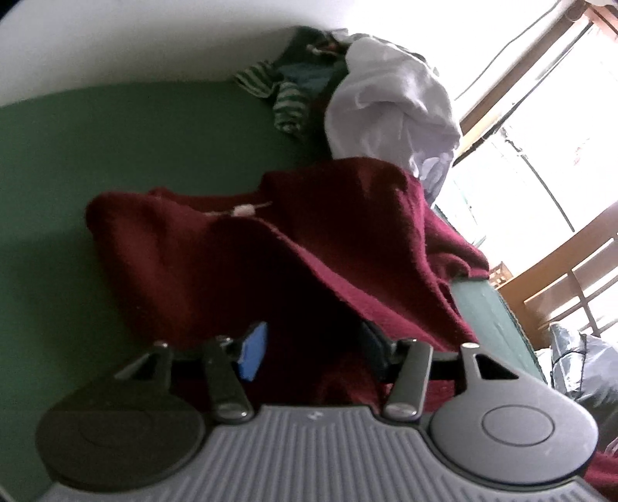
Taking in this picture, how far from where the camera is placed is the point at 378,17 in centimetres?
40.4

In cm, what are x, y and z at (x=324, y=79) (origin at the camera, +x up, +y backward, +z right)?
(22.9, -32.2, 0.5)

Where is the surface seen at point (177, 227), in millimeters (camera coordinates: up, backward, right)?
(17, -172, -95)

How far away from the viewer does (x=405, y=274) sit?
291 mm

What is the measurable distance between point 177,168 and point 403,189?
0.237 meters

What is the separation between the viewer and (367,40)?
0.311 metres

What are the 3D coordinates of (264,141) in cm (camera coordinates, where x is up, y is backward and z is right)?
(14.2, -33.4, -7.1)

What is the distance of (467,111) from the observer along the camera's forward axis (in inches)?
43.22

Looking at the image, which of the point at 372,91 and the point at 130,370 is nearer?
the point at 130,370

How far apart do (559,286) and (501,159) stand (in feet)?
4.268

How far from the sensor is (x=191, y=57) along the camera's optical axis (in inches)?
11.86

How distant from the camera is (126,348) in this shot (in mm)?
138

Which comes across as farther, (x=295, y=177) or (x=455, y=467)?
(x=295, y=177)

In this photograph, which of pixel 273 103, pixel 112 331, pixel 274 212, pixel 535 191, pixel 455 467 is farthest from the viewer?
pixel 535 191

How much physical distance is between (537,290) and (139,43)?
181.7 cm

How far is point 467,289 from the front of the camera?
39.8 centimetres

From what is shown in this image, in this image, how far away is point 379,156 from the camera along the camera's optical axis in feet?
1.018

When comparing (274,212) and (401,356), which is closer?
(401,356)

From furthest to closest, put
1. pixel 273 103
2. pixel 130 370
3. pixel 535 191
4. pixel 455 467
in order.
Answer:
pixel 535 191 > pixel 273 103 > pixel 130 370 > pixel 455 467

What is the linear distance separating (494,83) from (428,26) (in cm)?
76.9

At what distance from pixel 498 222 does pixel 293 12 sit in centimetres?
245.2

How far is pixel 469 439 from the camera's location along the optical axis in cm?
4.6

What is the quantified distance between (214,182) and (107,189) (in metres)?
0.104
